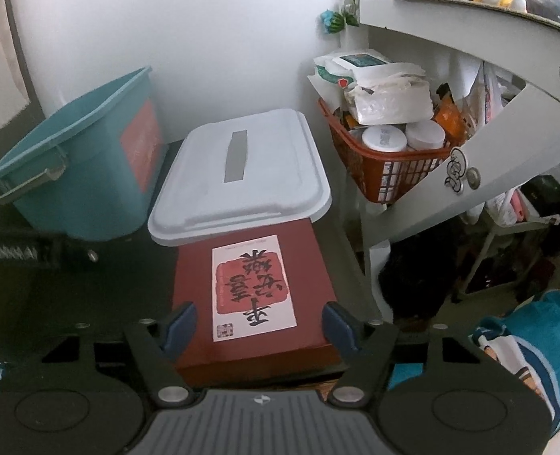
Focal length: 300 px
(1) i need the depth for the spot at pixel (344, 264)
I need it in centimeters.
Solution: Approx. 31.3 centimeters.
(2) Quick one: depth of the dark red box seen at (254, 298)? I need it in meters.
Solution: Approx. 0.183 meters.
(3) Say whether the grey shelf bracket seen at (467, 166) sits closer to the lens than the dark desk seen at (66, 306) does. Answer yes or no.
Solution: Yes.
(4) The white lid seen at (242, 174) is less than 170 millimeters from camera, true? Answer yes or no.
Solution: No.
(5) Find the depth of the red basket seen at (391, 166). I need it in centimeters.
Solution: Approx. 31.2 centimeters.
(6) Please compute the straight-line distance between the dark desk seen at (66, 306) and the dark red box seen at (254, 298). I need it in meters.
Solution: Approx. 0.234 meters.
